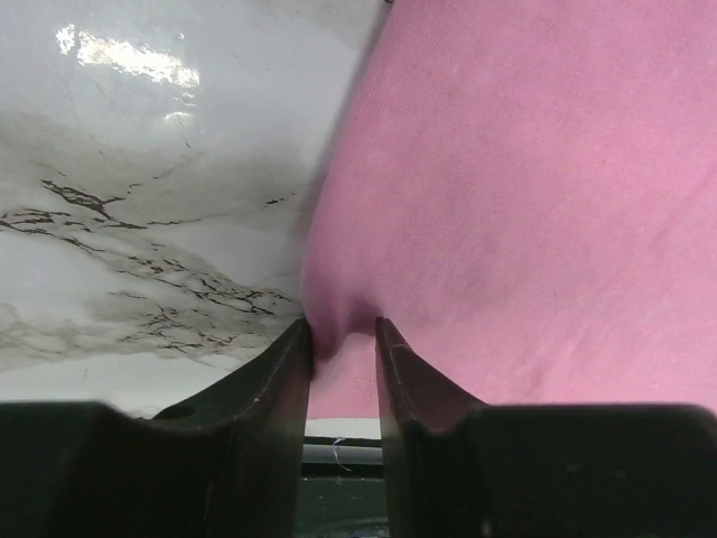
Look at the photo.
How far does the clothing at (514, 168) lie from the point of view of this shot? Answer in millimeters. approximately 122 mm
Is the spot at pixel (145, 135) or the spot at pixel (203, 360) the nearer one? the spot at pixel (145, 135)
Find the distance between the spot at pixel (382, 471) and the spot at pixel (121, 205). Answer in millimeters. approximately 179 mm
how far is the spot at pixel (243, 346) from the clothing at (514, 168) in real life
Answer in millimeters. approximately 105 mm
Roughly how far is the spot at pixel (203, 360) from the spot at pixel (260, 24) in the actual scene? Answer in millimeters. approximately 110 mm
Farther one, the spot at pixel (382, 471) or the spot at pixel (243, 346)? the spot at pixel (382, 471)
